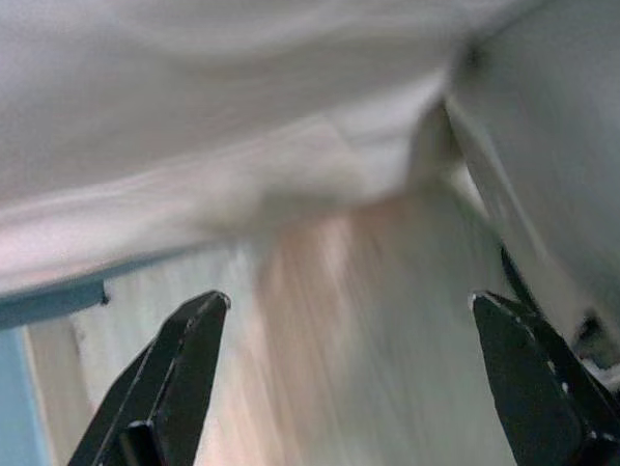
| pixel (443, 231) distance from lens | 18 in |
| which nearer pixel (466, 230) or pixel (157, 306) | pixel (466, 230) |
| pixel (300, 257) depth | 20 in |
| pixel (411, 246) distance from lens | 18 in |
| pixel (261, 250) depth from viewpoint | 21 in |
